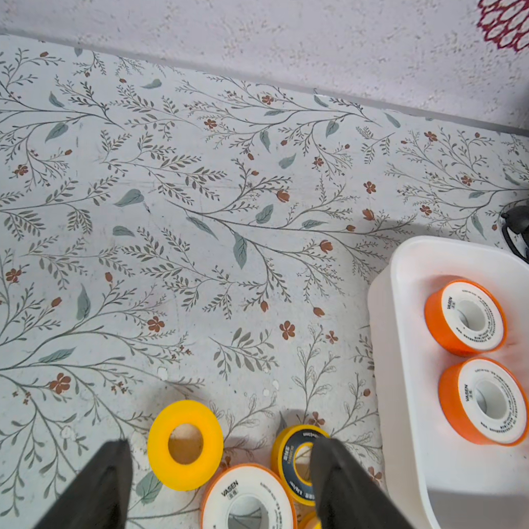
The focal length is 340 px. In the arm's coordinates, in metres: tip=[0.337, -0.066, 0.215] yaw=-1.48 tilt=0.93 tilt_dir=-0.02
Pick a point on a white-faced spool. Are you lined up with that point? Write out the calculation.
White-faced spool: pixel (248, 516)
Spot straight below the gripper: (191, 448)
Error right in the image ≈ 0.046 m
Error up in the image ≈ -0.045 m
Image right, in the arm's axes = (cos(yaw), sin(yaw)) = (cos(-1.48), sin(-1.48)) = (0.091, -0.996)
Image up, in the arm's axes = (-sin(yaw), cos(yaw)) = (0.996, 0.091)
Move = error right * image right + error up * image up = 0.046 * (0.091, -0.996) + (-0.045) * (0.996, 0.091) = (-0.041, -0.050) m
Goal = tip + move = (0.337, -0.066) + (-0.041, -0.050) = (0.296, -0.116) m
Distance to move = sqrt((-0.041)^2 + (-0.050)^2) = 0.065 m
Lined up (within 0.02 m)? 0.065 >= 0.02, so no
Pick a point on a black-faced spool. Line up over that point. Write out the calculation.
Black-faced spool: pixel (294, 451)
Spot straight below the gripper: (191, 448)
Error right in the image ≈ 0.082 m
Error up in the image ≈ -0.002 m
Image right, in the arm's axes = (cos(yaw), sin(yaw)) = (cos(-1.48), sin(-1.48)) = (0.091, -0.996)
Image up, in the arm's axes = (-sin(yaw), cos(yaw)) = (0.996, 0.091)
Move = error right * image right + error up * image up = 0.082 * (0.091, -0.996) + (-0.002) * (0.996, 0.091) = (0.005, -0.082) m
Goal = tip + move = (0.337, -0.066) + (0.005, -0.082) = (0.342, -0.148) m
Distance to move = sqrt(0.005^2 + (-0.082)^2) = 0.082 m
Already lined up (within 0.02 m)? 0.082 >= 0.02, so no
